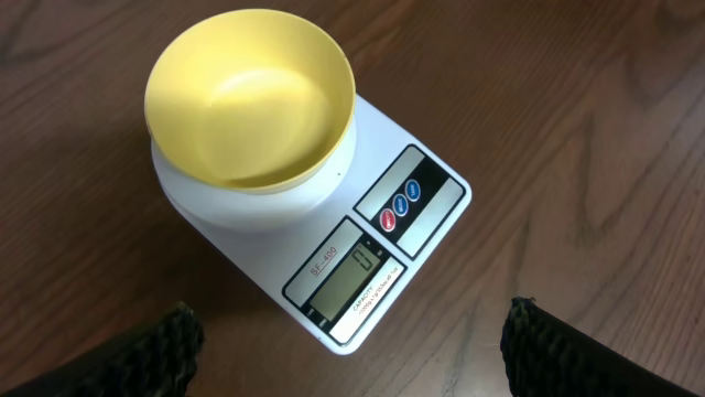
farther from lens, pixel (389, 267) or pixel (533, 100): pixel (533, 100)
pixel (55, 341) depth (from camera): 23.7 cm
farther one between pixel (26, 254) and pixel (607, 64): pixel (607, 64)
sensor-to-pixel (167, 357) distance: 9.0 cm
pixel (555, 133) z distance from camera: 30.0 cm
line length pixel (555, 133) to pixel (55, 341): 40.3 cm
